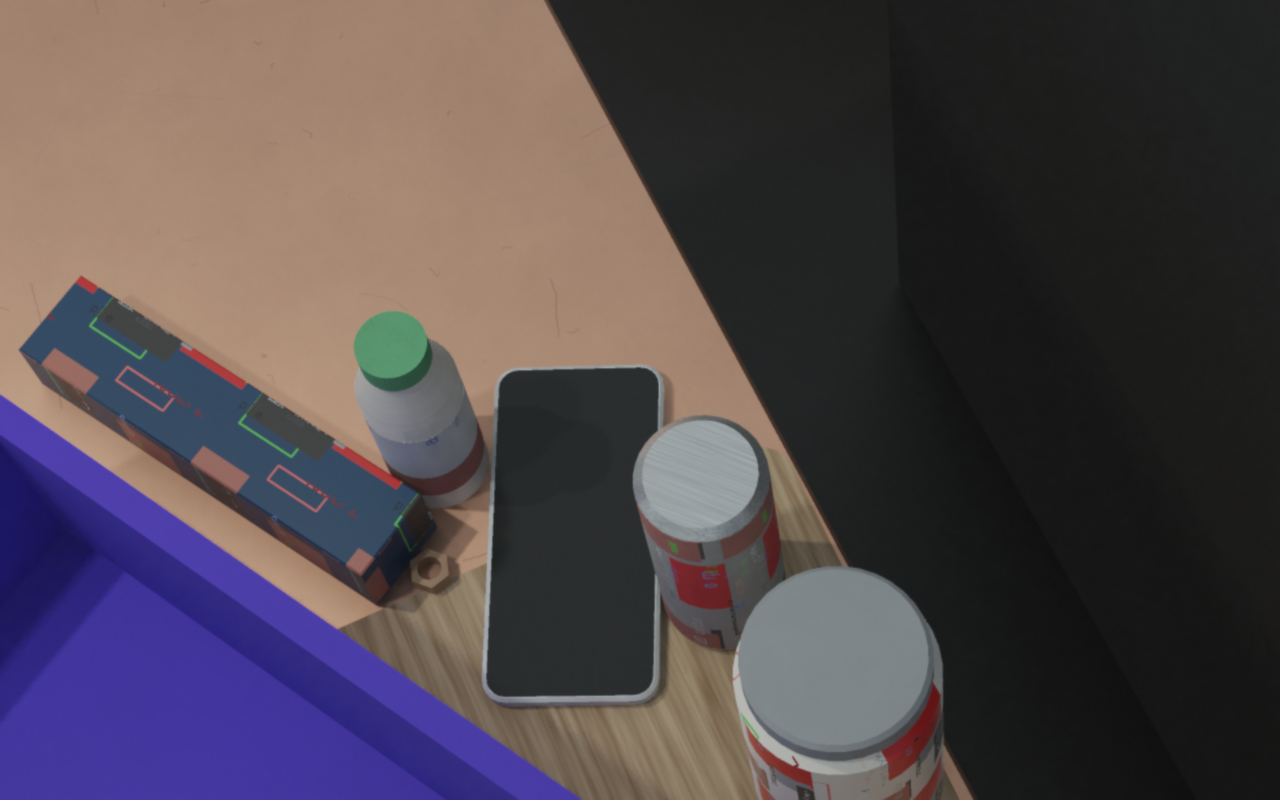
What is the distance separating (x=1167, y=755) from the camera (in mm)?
2102

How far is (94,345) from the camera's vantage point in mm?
1267

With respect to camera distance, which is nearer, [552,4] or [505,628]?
[505,628]

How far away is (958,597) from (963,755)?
124mm

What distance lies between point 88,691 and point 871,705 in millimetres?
376

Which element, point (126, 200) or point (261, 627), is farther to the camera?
point (126, 200)

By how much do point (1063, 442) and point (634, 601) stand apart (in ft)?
2.679

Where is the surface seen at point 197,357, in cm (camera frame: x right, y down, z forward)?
(-19.4, -1.9, 126.0)

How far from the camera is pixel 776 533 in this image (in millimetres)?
1155

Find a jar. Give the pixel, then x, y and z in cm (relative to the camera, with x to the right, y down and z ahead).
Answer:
[841,691], at (7.3, 10.6, 104.8)

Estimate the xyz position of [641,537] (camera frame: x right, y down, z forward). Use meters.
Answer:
(0.001, 0.059, 1.236)

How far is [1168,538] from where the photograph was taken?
1.824 m

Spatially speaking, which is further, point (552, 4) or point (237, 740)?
point (552, 4)

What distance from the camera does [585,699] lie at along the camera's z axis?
3.969 feet

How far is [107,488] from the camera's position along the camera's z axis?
1.147 metres

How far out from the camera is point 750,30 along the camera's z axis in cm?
238.9

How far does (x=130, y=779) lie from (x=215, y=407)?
163 mm

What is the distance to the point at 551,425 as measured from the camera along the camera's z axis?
1.262 meters

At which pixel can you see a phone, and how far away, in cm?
(571, 539), 123.9 cm
